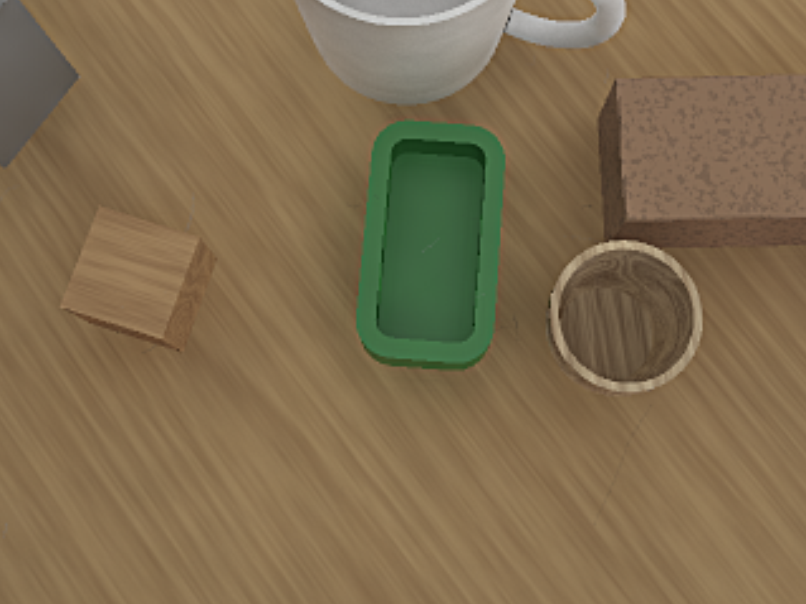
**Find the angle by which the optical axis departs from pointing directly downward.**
9°

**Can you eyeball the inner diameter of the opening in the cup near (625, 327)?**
4.4 cm

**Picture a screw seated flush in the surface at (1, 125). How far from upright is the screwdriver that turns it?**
90°

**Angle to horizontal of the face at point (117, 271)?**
0°

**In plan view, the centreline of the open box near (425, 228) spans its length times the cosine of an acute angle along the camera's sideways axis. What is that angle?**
85°

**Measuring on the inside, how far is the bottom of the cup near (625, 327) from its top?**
4.6 cm

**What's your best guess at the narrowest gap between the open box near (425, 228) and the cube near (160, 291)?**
5.5 cm

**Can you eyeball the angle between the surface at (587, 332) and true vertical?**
90°

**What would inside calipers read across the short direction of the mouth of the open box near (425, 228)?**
3.4 cm

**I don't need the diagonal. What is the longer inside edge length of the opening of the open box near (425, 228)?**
7.3 cm

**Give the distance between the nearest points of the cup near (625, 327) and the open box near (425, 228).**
1.8 cm

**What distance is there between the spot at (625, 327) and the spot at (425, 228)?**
8.2 cm

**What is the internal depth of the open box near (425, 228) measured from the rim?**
1.8 cm

